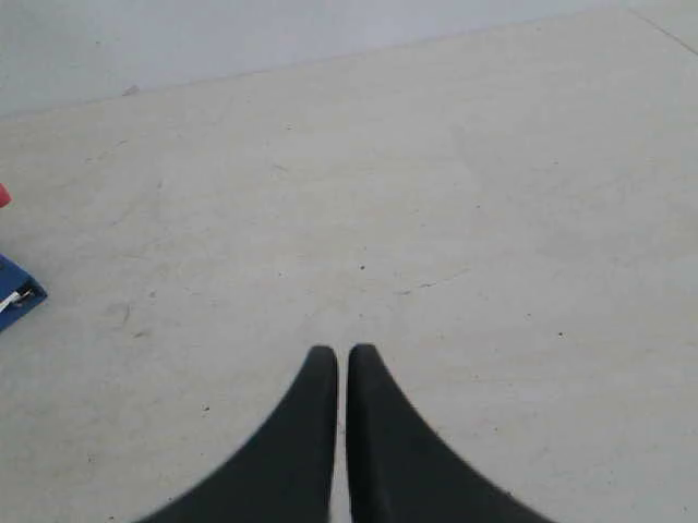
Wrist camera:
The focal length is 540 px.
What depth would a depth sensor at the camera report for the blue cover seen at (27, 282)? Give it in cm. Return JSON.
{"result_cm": 38.5}

